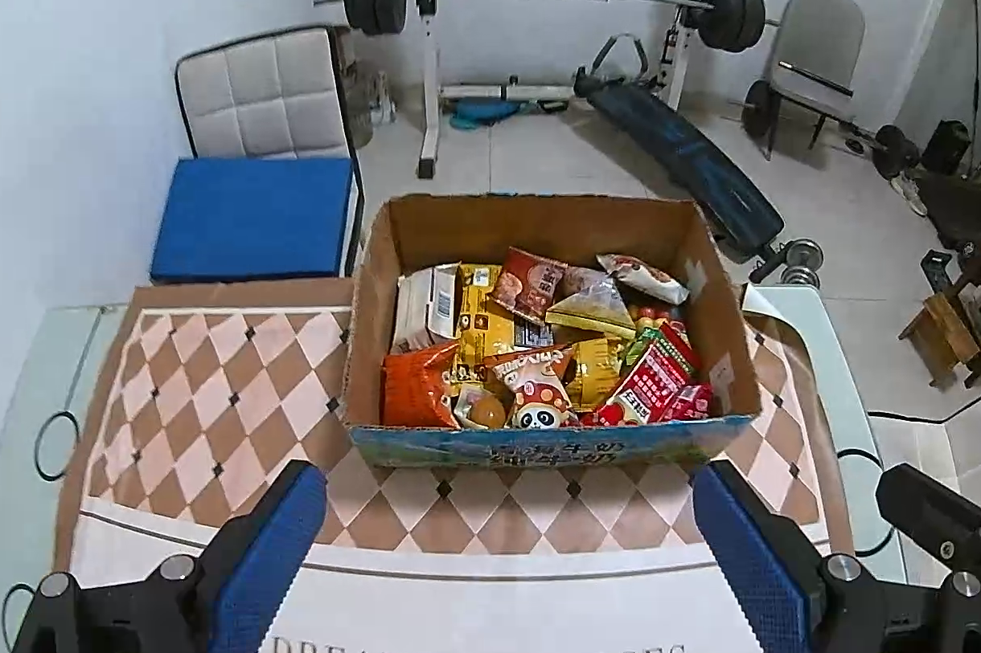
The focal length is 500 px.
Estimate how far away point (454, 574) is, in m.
0.381
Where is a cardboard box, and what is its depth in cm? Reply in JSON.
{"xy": [733, 341], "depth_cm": 41.2}
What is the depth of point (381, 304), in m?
0.472
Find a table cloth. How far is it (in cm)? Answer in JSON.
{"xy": [199, 389], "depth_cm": 47.1}
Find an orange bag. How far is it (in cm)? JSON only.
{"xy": [416, 385], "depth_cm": 41.6}
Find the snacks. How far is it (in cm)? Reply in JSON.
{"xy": [544, 341], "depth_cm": 47.4}
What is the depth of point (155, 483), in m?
0.405
